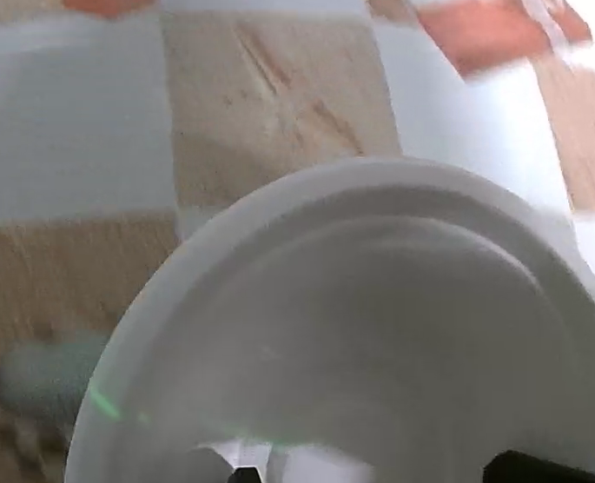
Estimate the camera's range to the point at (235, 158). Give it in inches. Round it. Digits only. 6
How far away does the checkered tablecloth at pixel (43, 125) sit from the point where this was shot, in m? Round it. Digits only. 0.15
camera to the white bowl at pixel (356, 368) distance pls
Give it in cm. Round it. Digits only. 14
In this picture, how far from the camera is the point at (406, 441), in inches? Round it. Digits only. 6
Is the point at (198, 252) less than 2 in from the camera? no
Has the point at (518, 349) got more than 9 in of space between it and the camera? no
